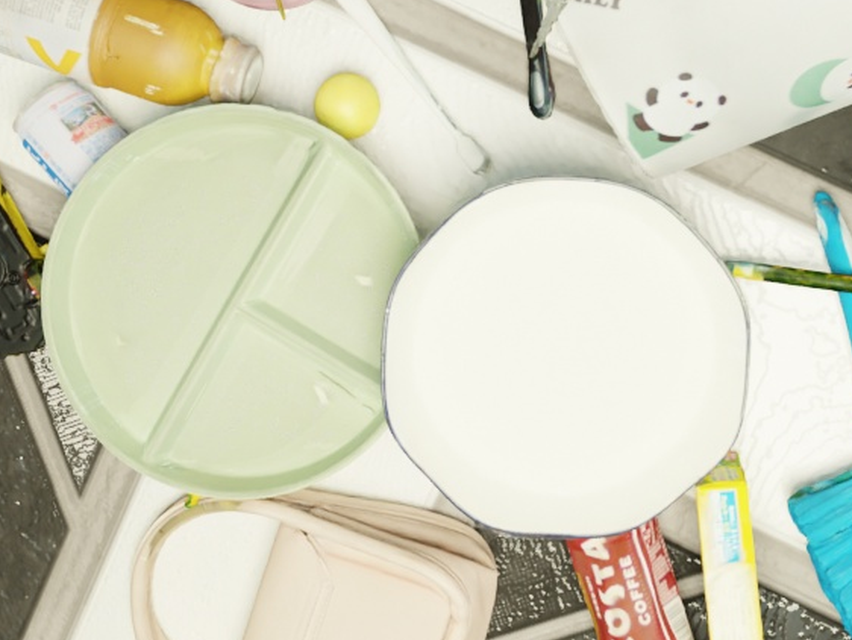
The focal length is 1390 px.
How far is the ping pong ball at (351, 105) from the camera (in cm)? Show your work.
Edges: (347, 70), (347, 139)
Real size ≈ 4.2 cm
Size in the image = 139 - 70 = 69 px
Depth = focal length * real size / size in the image = 1390 * 4.2 / 69 = 84.6 cm
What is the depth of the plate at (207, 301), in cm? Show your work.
Edges: (229, 105), (229, 498)
Real size ≈ 23.0 cm
Size in the image = 498 - 105 = 393 px
Depth = focal length * real size / size in the image = 1390 * 23.0 / 393 = 81.3 cm
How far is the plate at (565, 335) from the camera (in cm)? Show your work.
Edges: (383, 356), (749, 356)
Real size ≈ 20.4 cm
Size in the image = 749 - 383 = 366 px
Depth = focal length * real size / size in the image = 1390 * 20.4 / 366 = 77.5 cm
